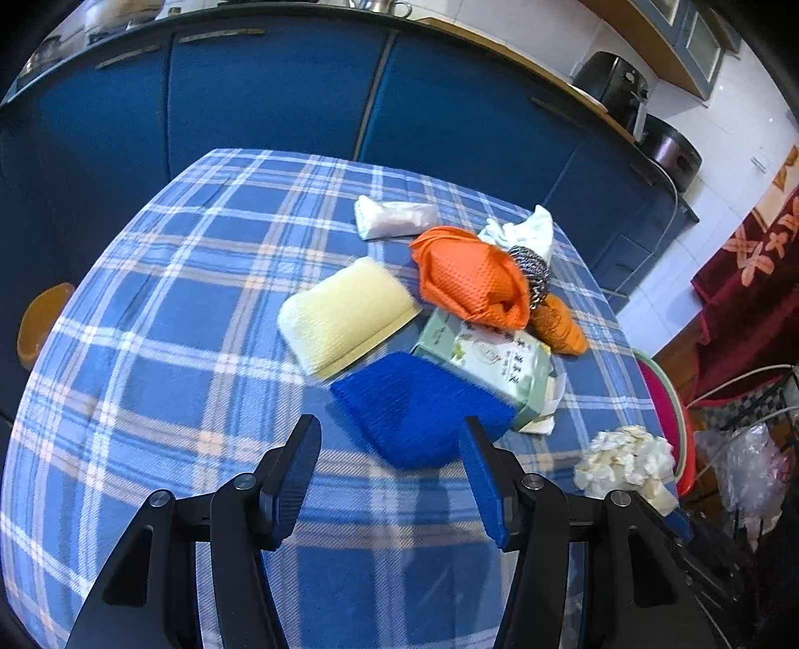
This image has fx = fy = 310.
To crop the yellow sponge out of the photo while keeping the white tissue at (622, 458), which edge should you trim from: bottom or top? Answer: top
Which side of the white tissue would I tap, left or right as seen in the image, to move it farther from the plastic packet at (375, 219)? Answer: left
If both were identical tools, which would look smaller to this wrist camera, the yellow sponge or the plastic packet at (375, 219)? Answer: the plastic packet
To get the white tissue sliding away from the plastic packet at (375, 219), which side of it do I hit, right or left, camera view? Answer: left
